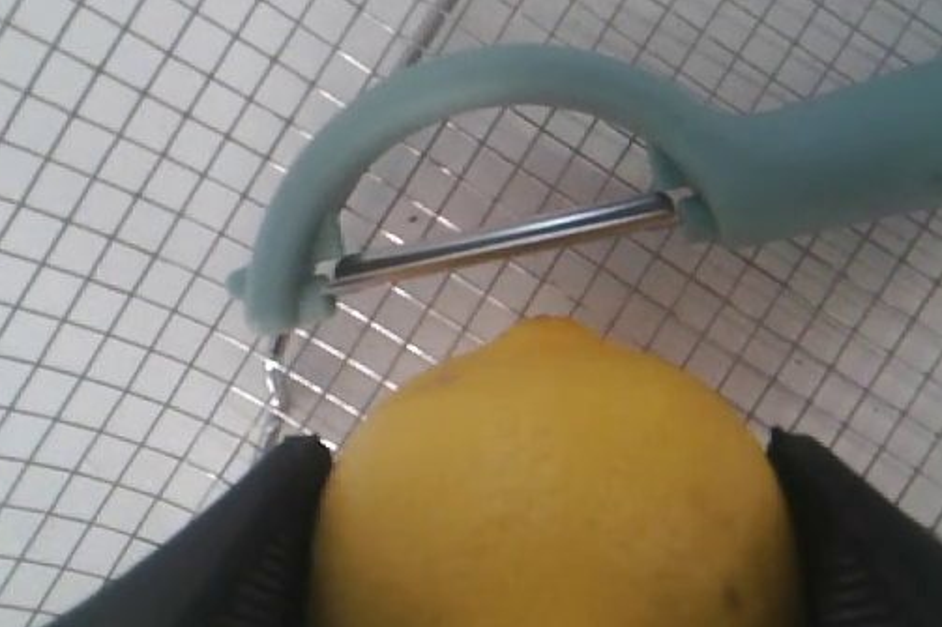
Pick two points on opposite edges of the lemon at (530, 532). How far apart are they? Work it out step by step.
Actual size ≈ 5.1 cm
Edge pixels: (319, 532), (791, 532)
Apparent size = 791 - 319 = 472 px
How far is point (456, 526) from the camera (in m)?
0.092
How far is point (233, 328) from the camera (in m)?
0.143
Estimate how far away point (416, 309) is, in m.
0.140
